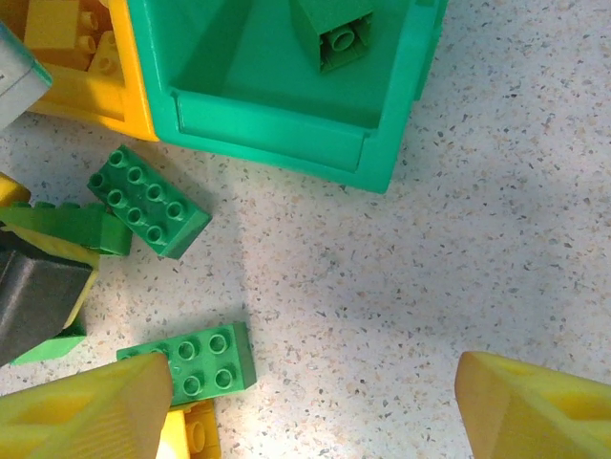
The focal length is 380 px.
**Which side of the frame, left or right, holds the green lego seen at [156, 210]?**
Left.

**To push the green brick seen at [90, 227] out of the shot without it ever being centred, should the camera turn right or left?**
Right.

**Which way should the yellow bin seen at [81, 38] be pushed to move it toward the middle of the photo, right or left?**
Right.

